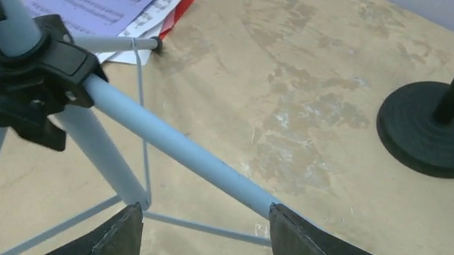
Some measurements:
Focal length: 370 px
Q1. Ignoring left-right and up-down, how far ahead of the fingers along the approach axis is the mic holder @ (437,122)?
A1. 174 millimeters forward.

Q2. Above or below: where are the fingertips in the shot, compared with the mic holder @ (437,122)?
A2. Below.

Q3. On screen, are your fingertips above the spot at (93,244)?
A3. Yes.

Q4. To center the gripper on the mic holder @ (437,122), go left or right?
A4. Right!

